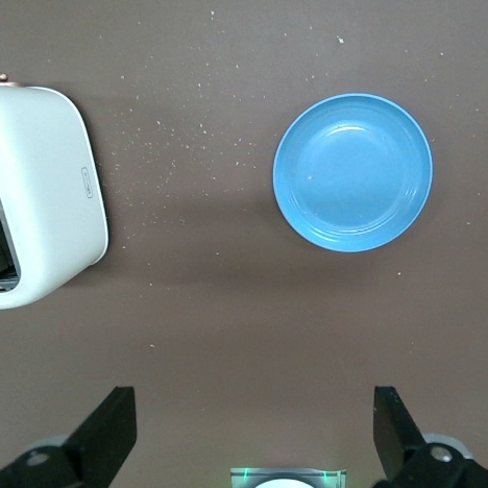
In the camera's view, which way, left or right, should the toaster be pushed to move it toward the gripper?
right
To measure how far the toaster is from the gripper, holding the tape's zero end at the toaster, which way would the tape run as seen from the camera, left or right?
right
Suppose the blue plate at (x=354, y=159) gets nudged to the right in the picture; would it end up more centred?
no
